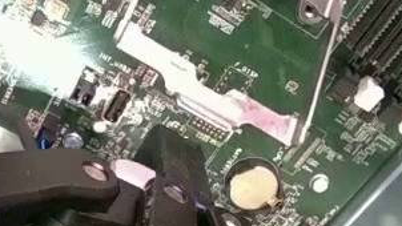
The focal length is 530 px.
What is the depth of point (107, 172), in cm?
12.2
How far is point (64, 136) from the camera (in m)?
0.210
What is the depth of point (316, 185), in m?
0.216
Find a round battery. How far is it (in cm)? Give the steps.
Pixel: (250, 185)
Edges: (223, 188), (280, 183)
Size in the image = √((280 - 223)² + (188 - 183)²) = 57 px
Real size ≈ 2.3 cm
Distance from the camera = focal length × real size / size in the image = 530 × 2.3 / 57 = 21.4 cm
